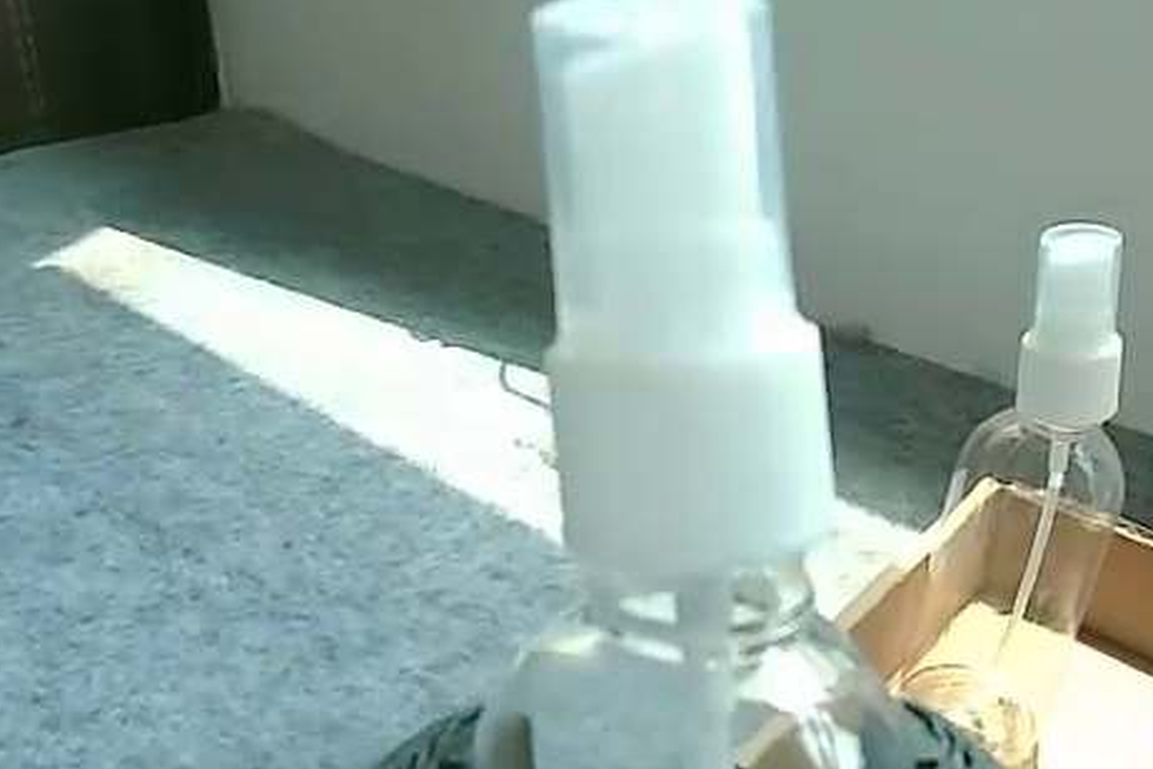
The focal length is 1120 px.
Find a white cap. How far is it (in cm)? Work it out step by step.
Location: (685, 355)
Opposite edges: (558, 292), (789, 269)
Size in pixels = sqrt((789 - 558)^2 + (292 - 269)^2) = 232 px
True size ≈ 1.9 cm
Depth = focal length * true size / size in pixels = 1120 * 1.9 / 232 = 9.2 cm
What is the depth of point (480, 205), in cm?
61.5
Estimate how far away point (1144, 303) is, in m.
0.446
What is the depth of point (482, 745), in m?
0.110
